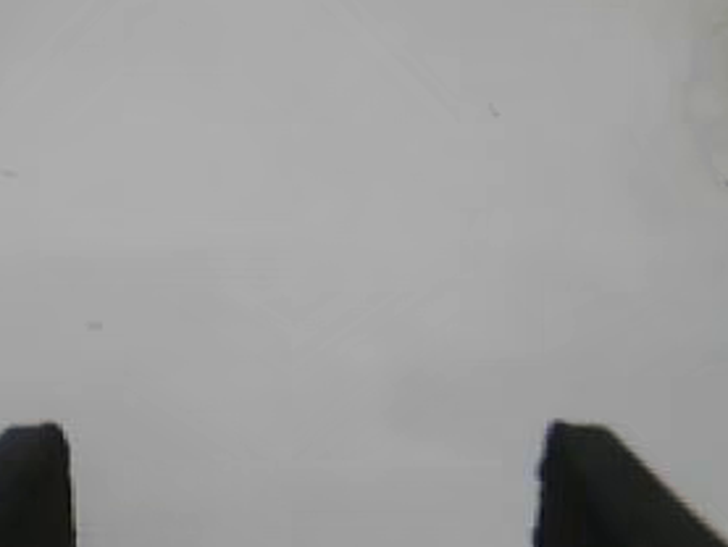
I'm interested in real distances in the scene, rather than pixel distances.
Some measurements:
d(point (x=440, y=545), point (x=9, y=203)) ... 16.7 cm
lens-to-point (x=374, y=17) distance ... 46.5 cm
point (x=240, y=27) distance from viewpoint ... 45.9 cm
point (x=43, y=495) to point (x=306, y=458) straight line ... 26.6 cm
